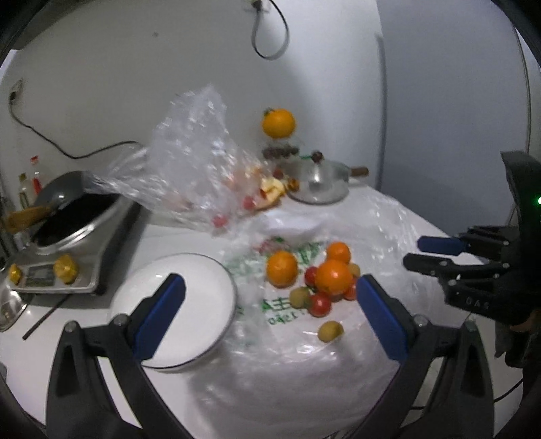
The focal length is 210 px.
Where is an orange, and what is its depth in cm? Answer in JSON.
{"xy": [282, 268], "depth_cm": 24.7}
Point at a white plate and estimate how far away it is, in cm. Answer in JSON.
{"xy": [203, 317], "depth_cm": 21.8}
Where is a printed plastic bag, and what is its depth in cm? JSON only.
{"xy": [192, 174], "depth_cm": 35.4}
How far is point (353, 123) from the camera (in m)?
0.737
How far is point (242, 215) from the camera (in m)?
0.409
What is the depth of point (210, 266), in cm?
26.7
